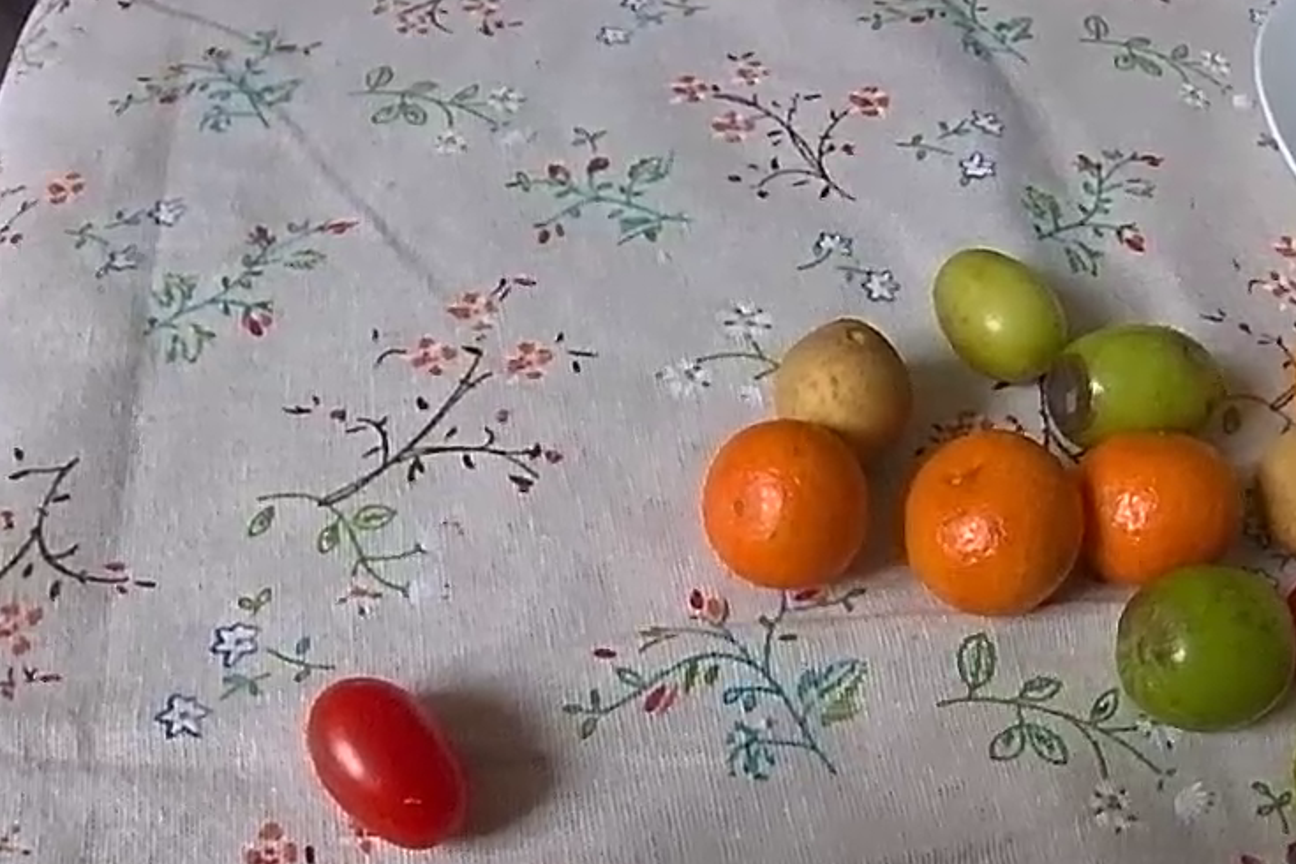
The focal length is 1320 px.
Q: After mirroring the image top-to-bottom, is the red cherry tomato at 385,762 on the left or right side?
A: left
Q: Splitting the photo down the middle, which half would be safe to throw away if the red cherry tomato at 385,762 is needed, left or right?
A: right
